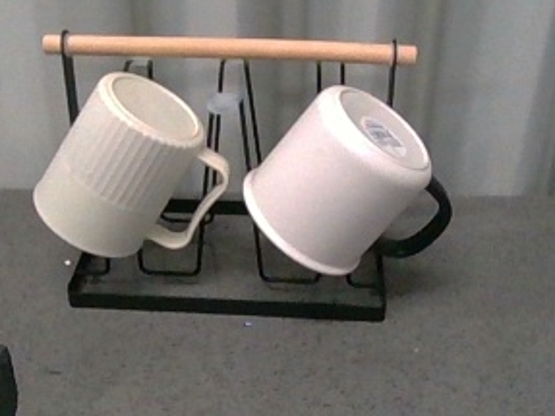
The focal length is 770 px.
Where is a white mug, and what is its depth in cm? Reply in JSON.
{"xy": [134, 140], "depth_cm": 46.0}
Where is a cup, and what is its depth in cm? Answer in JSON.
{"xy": [350, 165], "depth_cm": 44.7}
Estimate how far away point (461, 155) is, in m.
0.705
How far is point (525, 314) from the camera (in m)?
0.546
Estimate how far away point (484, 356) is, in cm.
50.8
